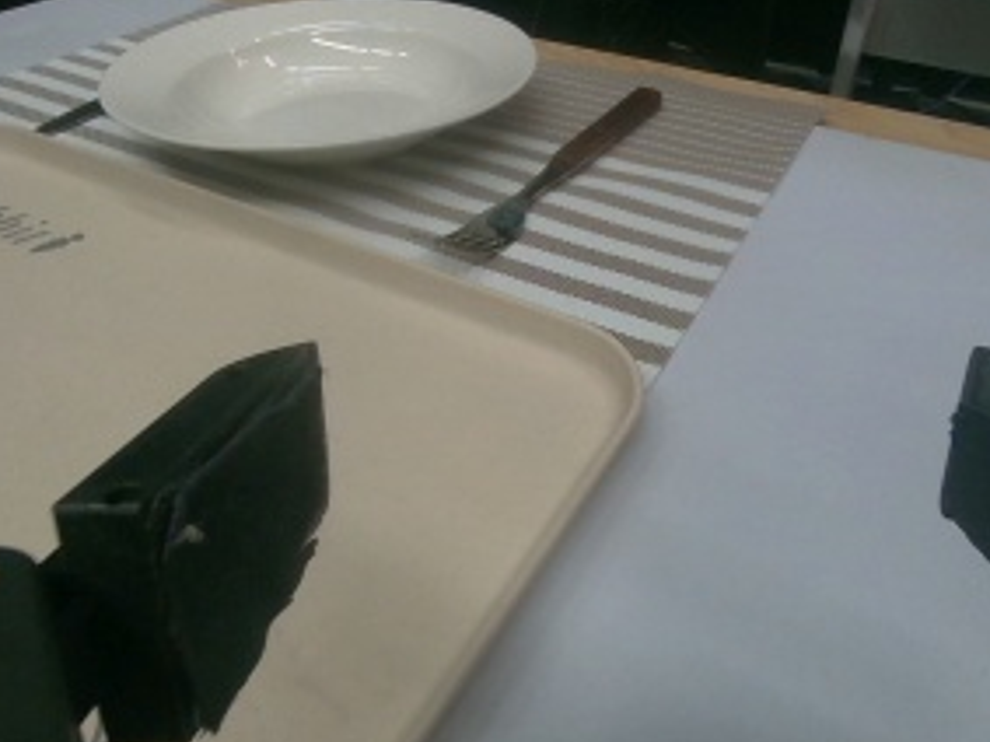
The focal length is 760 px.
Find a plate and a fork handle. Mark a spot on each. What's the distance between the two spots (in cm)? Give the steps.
Plate: at (309, 78), depth ≈ 43.5 cm
Fork handle: at (638, 106), depth ≈ 40.6 cm
Gap in the image plane ≈ 18.7 cm
Depth gap = 43.5 − 40.6 = 2.9 cm
Distance = √(gap in the image plane² + depth gap²) = √(18.7² + 2.9²) = 18.9 cm
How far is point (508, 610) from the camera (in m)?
0.177
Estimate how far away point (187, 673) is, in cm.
6.4
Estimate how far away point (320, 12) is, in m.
0.454
